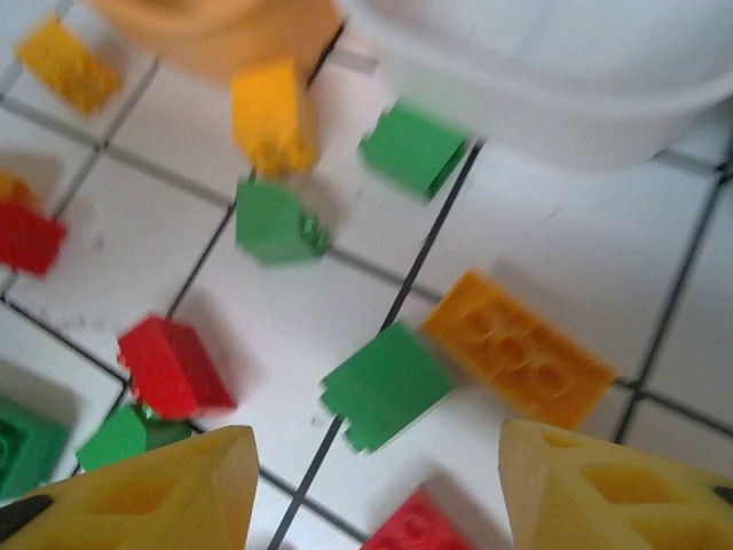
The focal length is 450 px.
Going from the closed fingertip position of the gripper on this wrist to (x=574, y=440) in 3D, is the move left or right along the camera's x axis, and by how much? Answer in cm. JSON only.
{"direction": "right", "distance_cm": 3.4}

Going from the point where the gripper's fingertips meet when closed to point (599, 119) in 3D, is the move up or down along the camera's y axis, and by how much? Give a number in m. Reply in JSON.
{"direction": "up", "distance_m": 0.085}

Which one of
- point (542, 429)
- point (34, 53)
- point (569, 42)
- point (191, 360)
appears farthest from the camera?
point (34, 53)

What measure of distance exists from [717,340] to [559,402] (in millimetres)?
72

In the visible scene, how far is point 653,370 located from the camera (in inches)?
6.83

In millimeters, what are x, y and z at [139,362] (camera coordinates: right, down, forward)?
(-92, 34, 183)

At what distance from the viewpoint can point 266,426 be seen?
0.647ft

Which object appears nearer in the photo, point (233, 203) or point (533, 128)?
point (533, 128)

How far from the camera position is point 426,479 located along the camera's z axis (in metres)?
0.18

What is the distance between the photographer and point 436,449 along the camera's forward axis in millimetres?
181

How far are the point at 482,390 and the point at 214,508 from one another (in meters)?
0.13

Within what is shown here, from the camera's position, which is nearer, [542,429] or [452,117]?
[542,429]

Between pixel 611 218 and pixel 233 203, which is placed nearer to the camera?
pixel 611 218

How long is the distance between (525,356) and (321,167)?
13.3cm

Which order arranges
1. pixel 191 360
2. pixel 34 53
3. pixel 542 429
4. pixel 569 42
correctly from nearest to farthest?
pixel 542 429 → pixel 191 360 → pixel 569 42 → pixel 34 53

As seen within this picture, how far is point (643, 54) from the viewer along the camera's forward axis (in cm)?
20.9

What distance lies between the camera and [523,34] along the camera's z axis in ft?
0.74

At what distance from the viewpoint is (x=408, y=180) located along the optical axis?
20.1 cm

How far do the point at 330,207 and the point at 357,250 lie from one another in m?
0.03

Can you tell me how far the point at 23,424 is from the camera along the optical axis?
0.20 meters

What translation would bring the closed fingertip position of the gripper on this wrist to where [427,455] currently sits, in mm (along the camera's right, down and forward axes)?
(23, 36, 88)

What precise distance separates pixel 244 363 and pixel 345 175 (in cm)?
10.2

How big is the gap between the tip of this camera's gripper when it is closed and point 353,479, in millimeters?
103

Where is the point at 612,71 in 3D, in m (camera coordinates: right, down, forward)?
(0.115, -0.097, 0.210)

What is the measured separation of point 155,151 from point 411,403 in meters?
0.20

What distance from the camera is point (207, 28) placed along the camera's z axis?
0.608 feet

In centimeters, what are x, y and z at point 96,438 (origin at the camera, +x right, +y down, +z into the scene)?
(-10.7, 6.3, 17.7)
